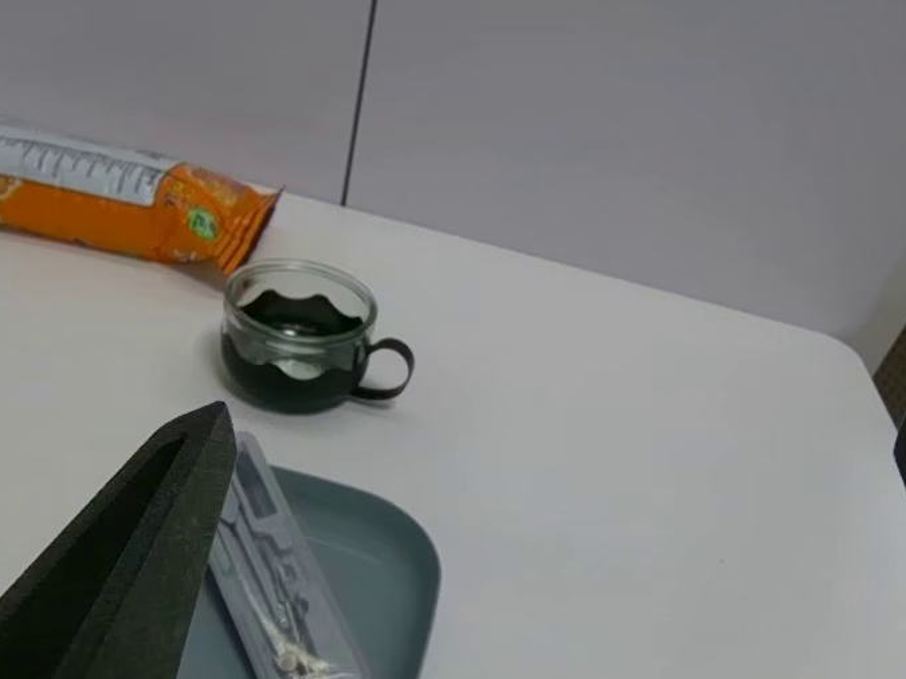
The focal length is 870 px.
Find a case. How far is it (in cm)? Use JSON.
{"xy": [286, 609], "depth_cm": 32.1}
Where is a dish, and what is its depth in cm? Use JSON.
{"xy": [393, 584], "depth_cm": 36.1}
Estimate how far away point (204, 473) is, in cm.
10.5
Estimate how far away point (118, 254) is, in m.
0.512
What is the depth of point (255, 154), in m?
0.612
